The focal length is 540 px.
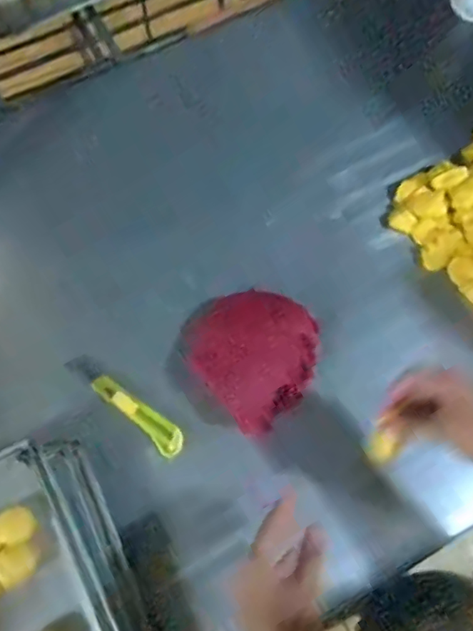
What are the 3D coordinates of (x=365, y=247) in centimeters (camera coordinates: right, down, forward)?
(18.6, -9.7, 78.6)

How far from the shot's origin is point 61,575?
0.540 meters

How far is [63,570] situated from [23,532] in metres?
0.057

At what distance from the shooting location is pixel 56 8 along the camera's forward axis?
0.804m

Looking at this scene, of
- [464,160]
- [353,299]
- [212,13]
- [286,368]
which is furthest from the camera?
[212,13]

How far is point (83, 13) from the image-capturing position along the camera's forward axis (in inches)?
32.36

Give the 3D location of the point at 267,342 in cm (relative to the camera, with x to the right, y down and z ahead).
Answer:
(3.7, 3.3, 65.4)

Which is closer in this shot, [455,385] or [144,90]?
[455,385]

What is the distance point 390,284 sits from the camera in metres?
0.777

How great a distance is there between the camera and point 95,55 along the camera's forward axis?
859mm

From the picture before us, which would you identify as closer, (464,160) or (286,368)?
(286,368)

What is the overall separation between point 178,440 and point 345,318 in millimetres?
329

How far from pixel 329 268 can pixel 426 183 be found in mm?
177

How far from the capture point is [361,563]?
22.16 inches

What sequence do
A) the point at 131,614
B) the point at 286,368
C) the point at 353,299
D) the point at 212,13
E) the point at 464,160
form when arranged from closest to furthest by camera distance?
the point at 131,614, the point at 286,368, the point at 464,160, the point at 353,299, the point at 212,13

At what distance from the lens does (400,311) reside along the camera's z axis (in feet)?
2.545

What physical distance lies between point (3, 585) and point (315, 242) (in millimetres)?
592

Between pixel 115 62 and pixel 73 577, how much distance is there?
2.411ft

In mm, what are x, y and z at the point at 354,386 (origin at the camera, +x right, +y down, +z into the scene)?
(181, 109, 816)

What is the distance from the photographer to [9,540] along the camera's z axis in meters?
0.549

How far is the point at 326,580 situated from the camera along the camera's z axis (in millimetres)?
554

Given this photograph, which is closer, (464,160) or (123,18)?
(464,160)

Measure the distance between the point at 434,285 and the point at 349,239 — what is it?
144 mm
